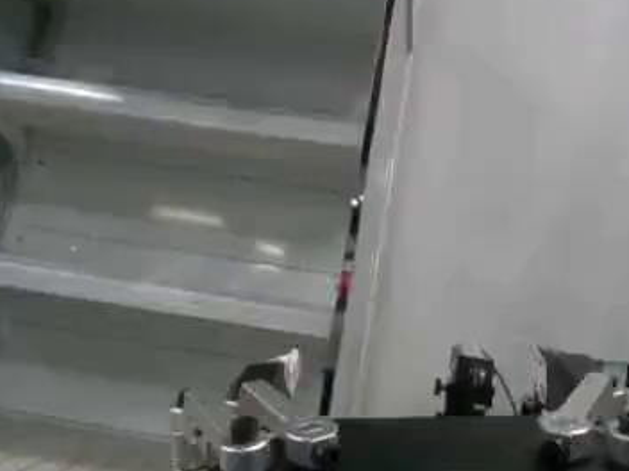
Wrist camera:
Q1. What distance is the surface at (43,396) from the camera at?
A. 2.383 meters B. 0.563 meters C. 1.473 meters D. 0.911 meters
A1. C. 1.473 meters

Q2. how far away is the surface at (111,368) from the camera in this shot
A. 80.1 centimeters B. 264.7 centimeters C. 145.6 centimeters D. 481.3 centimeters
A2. C. 145.6 centimeters

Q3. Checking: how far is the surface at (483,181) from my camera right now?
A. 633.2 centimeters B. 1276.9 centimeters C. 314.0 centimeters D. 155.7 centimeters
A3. D. 155.7 centimeters

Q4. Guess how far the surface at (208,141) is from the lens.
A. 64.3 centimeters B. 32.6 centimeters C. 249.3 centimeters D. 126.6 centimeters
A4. D. 126.6 centimeters

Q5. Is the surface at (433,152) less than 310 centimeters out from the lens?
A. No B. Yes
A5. B. Yes

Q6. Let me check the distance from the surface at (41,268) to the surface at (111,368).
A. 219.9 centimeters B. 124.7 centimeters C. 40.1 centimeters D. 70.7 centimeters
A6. C. 40.1 centimeters

